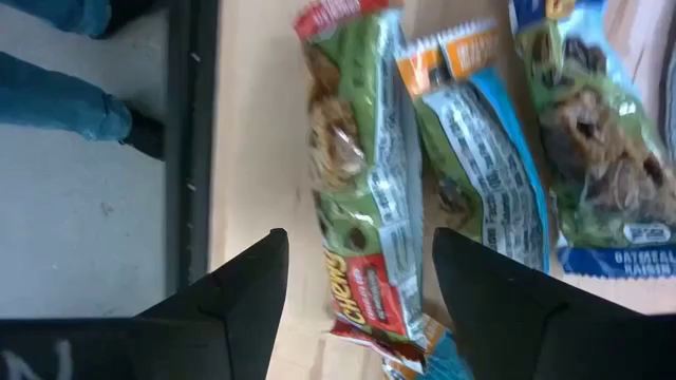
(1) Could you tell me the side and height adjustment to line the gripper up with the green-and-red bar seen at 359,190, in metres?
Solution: left by 0.003m and up by 0.015m
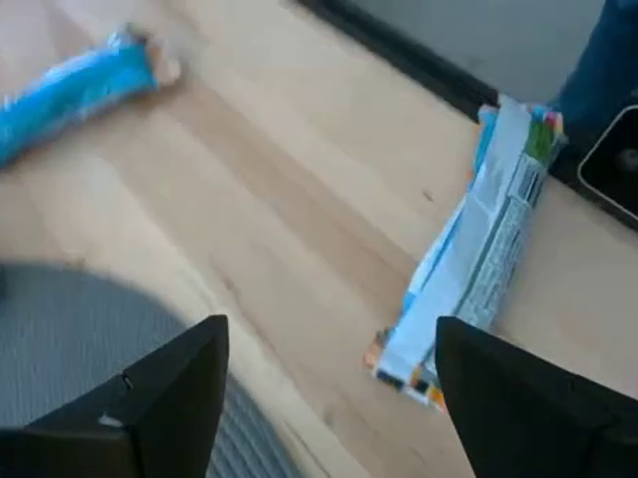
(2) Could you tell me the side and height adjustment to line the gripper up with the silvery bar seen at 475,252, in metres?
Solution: right by 0.055m and up by 0.002m
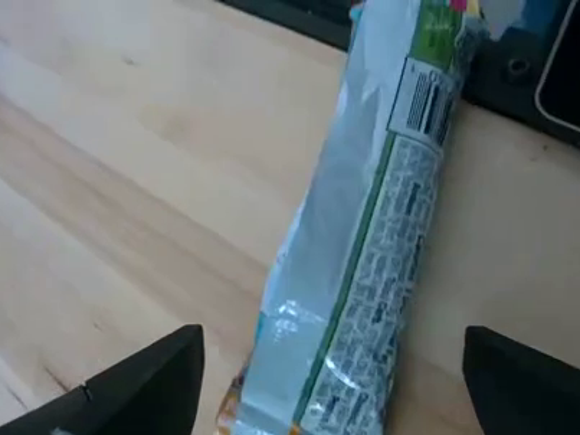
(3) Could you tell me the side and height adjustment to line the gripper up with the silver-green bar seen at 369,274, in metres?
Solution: right by 0.006m and up by 0.020m
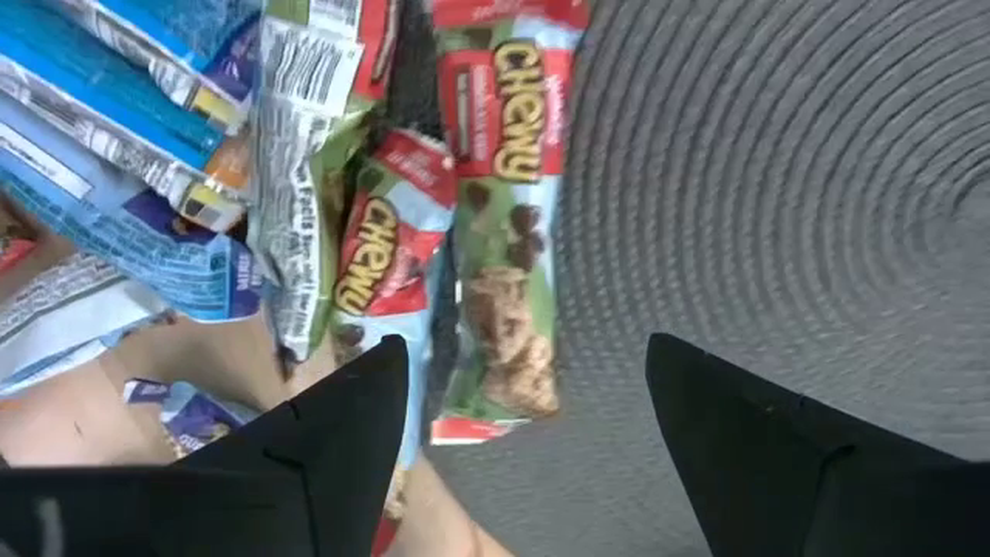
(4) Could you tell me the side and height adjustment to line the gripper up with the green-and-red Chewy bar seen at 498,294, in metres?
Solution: left by 0.009m and up by 0.003m
